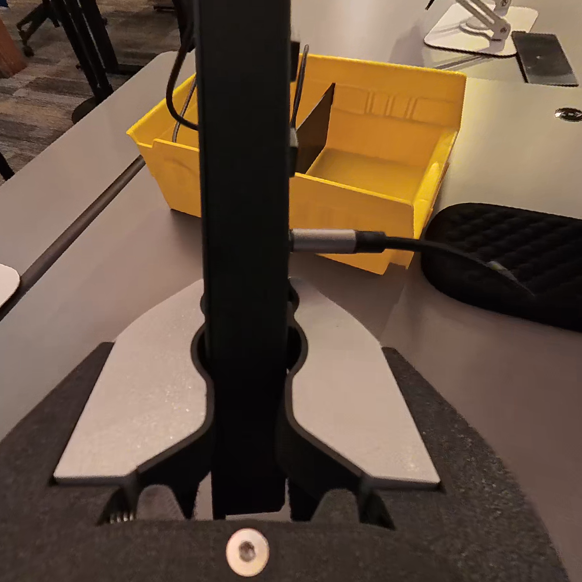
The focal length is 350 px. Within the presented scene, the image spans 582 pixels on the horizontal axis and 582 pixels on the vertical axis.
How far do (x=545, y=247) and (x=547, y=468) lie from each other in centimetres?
20.0

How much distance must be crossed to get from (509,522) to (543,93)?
2.221ft

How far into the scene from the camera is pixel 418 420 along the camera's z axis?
0.250 feet

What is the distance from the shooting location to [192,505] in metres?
0.24

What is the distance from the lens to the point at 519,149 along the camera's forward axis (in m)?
0.49

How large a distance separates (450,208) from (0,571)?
427 millimetres

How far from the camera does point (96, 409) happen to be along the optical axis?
0.07m

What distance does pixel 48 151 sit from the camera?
505 mm

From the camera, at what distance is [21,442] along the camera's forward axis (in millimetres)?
61

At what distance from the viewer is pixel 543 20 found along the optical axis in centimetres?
79.0

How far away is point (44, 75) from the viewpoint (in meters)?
2.28

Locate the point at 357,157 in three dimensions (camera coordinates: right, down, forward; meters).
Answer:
(0.080, -0.171, 0.477)

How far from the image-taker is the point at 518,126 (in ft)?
1.70

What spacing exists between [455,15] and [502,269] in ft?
2.46

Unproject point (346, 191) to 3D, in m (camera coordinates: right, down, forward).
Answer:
(0.041, -0.077, 0.288)

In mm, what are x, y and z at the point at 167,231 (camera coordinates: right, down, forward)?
(-149, -68, 402)
